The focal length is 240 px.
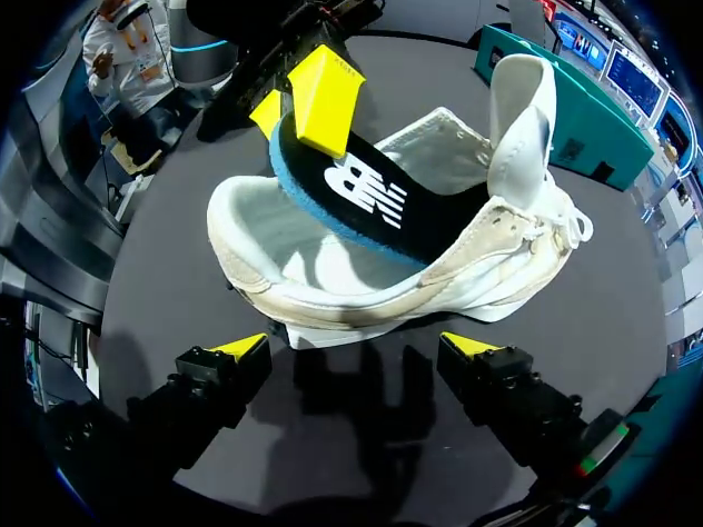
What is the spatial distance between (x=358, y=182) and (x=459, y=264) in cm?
5.1

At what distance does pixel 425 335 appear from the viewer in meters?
0.167

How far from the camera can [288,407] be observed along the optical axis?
0.150 m

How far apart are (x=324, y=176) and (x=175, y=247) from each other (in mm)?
234

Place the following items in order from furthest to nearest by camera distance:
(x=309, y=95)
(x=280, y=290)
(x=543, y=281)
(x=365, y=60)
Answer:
1. (x=365, y=60)
2. (x=543, y=281)
3. (x=280, y=290)
4. (x=309, y=95)

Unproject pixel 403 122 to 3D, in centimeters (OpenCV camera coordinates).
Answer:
(6.8, -18.5, 26.6)

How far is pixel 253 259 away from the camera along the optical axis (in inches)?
3.15

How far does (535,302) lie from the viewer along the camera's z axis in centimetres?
16.6

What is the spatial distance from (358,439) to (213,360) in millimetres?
131

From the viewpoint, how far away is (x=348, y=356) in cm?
16.4

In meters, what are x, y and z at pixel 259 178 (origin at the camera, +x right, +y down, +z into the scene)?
(-0.041, -0.038, 0.095)

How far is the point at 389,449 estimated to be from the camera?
0.133 meters

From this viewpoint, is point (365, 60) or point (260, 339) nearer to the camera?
point (260, 339)

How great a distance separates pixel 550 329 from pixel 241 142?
423mm

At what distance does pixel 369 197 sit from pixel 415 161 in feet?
0.181

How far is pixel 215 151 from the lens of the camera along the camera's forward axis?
0.270 meters

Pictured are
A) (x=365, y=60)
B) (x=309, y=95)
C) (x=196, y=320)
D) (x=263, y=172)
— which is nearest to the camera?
(x=309, y=95)

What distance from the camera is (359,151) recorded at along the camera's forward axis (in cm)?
9.1

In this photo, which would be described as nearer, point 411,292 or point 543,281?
point 411,292

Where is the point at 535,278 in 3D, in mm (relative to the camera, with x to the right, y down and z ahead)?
(126, 12, 126)

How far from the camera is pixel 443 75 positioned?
1.124 feet

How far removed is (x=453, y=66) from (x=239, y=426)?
0.725m

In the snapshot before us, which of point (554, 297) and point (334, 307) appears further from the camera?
point (554, 297)
